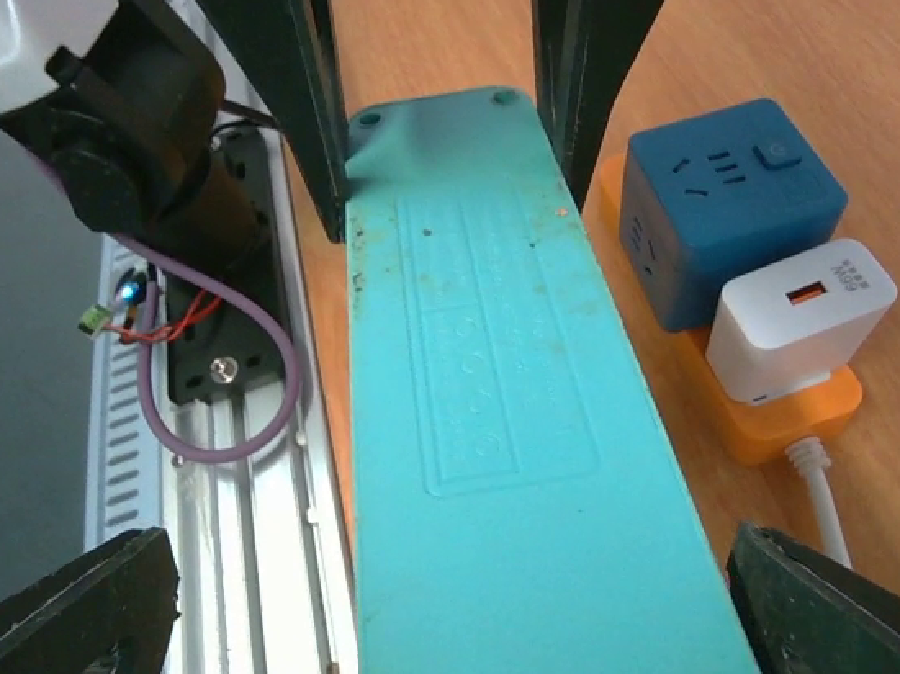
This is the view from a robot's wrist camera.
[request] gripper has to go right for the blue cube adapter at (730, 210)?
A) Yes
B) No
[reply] A
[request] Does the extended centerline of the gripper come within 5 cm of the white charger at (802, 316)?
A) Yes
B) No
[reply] B
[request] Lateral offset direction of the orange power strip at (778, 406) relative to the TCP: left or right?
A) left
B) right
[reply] B
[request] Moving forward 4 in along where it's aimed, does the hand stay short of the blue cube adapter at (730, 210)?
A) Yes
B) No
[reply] A
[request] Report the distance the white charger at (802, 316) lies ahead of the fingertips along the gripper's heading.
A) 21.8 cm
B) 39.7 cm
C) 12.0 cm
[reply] C
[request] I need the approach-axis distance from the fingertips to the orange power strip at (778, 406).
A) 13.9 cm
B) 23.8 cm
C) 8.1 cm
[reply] A
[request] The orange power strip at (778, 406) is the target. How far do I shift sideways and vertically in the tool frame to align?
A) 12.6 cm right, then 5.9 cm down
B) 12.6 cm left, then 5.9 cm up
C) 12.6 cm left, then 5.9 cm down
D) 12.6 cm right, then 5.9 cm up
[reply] A
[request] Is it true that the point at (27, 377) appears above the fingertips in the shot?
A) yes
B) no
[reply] A
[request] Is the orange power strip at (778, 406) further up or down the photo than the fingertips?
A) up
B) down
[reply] A
